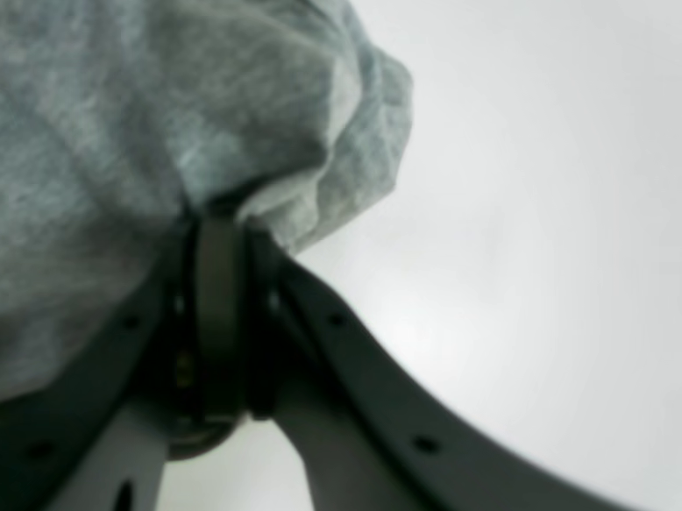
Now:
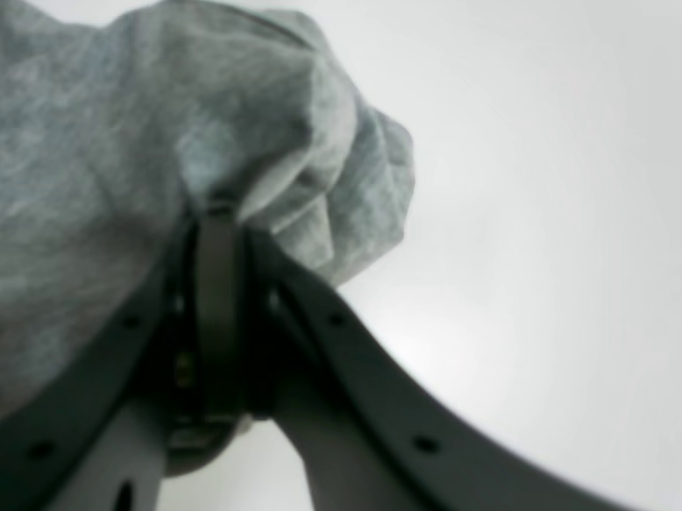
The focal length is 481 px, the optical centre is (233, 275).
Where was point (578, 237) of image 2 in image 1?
[584, 195]
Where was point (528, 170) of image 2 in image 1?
[532, 122]
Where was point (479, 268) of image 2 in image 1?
[478, 227]
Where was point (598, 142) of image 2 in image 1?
[608, 92]
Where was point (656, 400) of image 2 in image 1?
[659, 368]
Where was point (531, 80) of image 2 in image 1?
[538, 23]
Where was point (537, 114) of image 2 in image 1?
[544, 61]
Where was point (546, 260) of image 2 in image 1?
[549, 219]
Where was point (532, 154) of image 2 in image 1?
[537, 105]
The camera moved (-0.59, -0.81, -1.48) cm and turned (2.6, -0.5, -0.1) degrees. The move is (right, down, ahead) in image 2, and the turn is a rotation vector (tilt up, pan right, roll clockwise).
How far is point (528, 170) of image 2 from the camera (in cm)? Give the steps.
In image 1: (532, 122)
Lens distortion: small
Corrected for the turn = (532, 122) rotated by (-2.6, 0.5, 0.1) degrees = (534, 145)
Disparity in y = 145 - 170 = -25 px
Pixels from centre = 145 - 275 = -130 px
Depth = (focal length × move down - pixels from centre × move ahead) / disparity = (481 × (-0.81) - (-130) × (-1.48)) / (-25) = (-389.61 - 192.4) / (-25) = -582.01 / (-25) = 23.3 cm
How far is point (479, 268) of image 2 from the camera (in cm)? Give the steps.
In image 1: (478, 227)
Lens distortion: small
Corrected for the turn = (478, 227) rotated by (-2.6, 0.5, 0.1) degrees = (483, 249)
Disparity in y = 249 - 268 = -19 px
Pixels from centre = 249 - 275 = -26 px
Depth = (focal length × move down - pixels from centre × move ahead) / disparity = (481 × (-0.81) - (-26) × (-1.48)) / (-19) = (-389.61 - 38.48) / (-19) = -428.09 / (-19) = 22.5 cm
